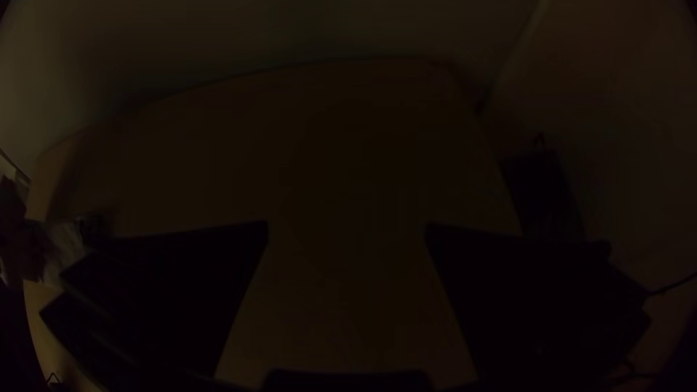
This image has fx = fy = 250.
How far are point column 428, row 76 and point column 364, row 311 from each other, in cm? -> I'd say 37.4 cm.
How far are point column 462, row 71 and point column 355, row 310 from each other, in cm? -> I'd say 55.2 cm.
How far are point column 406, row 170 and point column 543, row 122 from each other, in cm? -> I'd say 99.9 cm.
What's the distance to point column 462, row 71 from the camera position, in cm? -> Somewhere near 52.8 cm.
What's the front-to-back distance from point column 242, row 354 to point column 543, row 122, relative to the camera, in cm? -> That's about 65.9 cm.
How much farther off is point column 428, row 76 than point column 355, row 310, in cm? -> Estimated 16.5 cm.
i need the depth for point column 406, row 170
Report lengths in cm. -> Point column 406, row 170 sits about 31.5 cm away.
